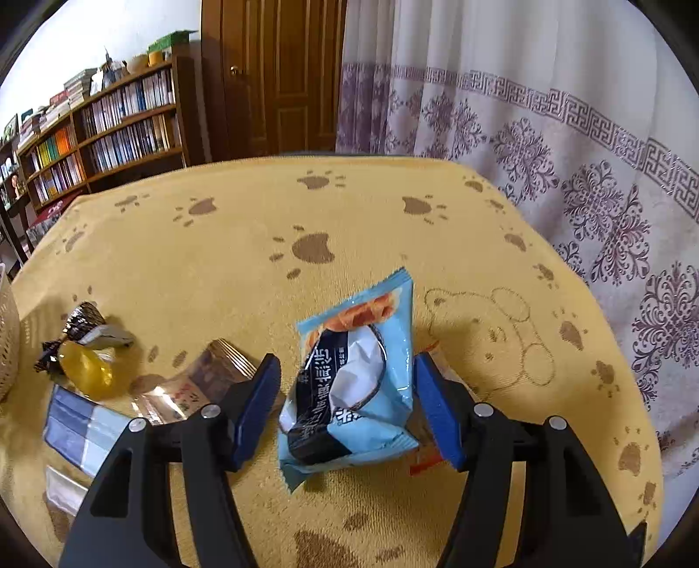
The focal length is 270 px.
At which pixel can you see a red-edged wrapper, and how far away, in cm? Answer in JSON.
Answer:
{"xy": [426, 458], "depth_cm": 10.6}

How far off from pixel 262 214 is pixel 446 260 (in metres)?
0.20

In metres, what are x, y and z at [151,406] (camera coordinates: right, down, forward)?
(-0.110, 0.067, 0.110)

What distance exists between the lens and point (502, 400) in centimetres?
14.3

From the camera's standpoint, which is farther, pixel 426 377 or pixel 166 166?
pixel 166 166

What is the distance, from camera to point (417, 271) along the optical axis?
0.728 ft

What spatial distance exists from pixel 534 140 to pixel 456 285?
17.13 inches

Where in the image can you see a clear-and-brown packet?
(196, 384)

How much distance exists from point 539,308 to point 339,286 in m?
0.18

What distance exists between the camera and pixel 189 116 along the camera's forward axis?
41.00 inches

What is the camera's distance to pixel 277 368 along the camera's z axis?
0.367ft

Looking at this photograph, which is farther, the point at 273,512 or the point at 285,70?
the point at 285,70

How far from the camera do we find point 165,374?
144mm

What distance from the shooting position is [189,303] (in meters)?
0.19

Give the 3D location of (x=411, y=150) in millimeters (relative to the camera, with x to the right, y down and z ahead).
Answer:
(233, -503, 874)

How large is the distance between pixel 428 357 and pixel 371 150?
1.23 meters

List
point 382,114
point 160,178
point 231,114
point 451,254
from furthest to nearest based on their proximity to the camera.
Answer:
point 231,114
point 382,114
point 160,178
point 451,254

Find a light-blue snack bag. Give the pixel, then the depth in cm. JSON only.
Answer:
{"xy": [354, 380], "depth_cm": 10.9}

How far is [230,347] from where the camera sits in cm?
15.8

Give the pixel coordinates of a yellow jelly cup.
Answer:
(85, 369)

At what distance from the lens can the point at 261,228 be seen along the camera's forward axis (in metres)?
0.26
